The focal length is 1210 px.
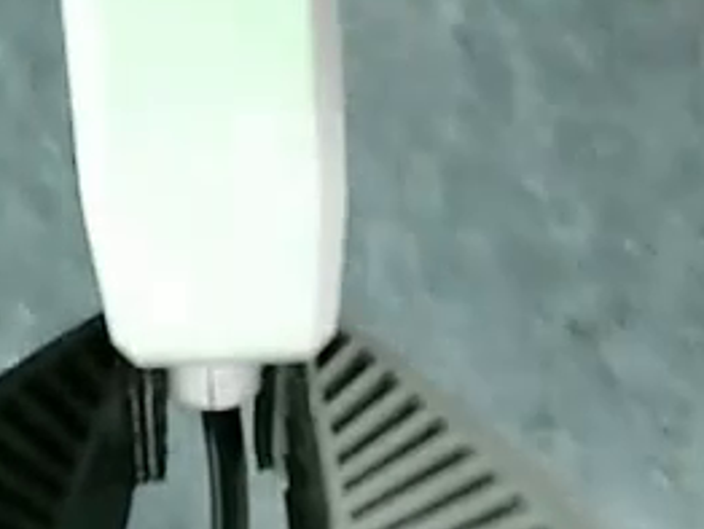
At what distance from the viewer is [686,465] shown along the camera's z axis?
0.639ft

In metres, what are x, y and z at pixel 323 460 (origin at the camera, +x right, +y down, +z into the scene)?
(-0.002, 0.016, 0.104)

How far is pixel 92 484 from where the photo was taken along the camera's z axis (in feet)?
0.347

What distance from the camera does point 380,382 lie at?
11.2 centimetres

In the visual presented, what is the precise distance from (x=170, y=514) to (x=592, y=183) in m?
0.087

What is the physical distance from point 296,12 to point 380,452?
3.7 centimetres

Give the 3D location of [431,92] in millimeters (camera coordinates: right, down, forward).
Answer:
(11, -24, 168)

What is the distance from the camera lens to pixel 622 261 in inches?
7.07

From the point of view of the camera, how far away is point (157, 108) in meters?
0.096

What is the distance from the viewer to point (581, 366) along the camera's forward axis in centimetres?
18.7

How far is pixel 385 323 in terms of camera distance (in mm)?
185

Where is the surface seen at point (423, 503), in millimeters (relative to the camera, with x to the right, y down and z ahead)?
(5, 19, 99)

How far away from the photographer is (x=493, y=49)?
0.540 feet

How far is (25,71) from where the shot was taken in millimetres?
166
